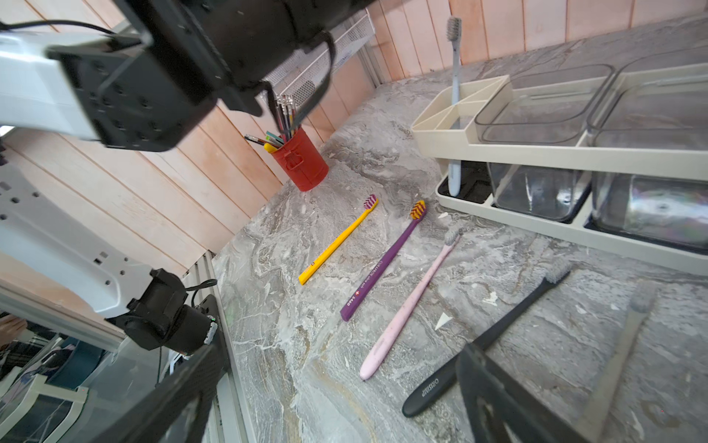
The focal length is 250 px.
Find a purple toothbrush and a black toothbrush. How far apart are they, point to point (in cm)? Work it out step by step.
Purple toothbrush: at (419, 209), depth ≈ 34.2 cm
Black toothbrush: at (436, 385), depth ≈ 21.1 cm
Offset in the image plane ≈ 14.7 cm
Depth offset = 34.2 − 21.1 = 13.1 cm
Distance = √(offset in the image plane² + depth offset²) = √(14.7² + 13.1²) = 19.7 cm
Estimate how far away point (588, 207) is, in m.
0.221
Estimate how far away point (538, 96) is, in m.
0.222
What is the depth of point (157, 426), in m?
0.064
